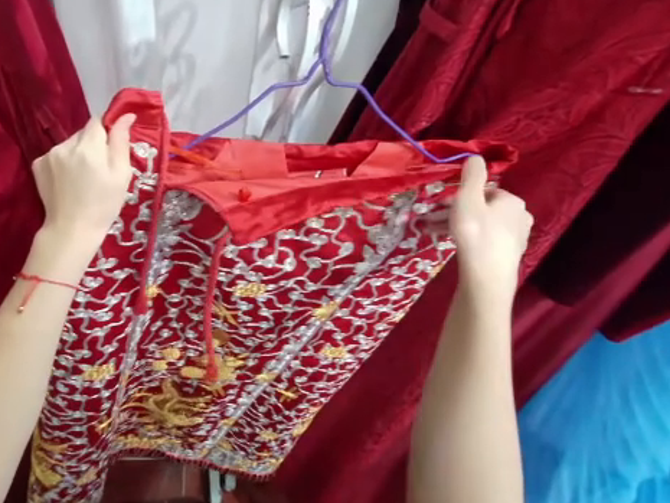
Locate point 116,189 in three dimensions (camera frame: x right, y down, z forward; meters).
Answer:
(-0.156, -0.058, 0.299)

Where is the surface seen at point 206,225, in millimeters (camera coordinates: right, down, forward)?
(-108, -28, 375)

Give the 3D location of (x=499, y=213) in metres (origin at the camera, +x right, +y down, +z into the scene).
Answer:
(0.120, -0.042, 0.392)

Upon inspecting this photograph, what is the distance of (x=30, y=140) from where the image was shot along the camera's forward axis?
408mm

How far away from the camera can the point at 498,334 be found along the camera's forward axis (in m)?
0.376

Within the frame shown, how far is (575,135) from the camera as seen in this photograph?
1.405 feet

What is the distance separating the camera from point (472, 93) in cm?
47.3

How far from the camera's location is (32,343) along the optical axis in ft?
0.911

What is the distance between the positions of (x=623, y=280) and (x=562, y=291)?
0.050 metres

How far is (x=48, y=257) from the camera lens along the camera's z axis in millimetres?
282

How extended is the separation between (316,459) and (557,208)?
2.599 feet

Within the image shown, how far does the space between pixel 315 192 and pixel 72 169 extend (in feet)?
0.607

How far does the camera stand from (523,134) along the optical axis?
44.3 centimetres

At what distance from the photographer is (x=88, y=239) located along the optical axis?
29.6cm

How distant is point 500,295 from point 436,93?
247 millimetres

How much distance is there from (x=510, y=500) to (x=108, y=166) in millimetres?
390

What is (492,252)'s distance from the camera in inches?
14.86

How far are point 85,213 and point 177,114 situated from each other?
515mm
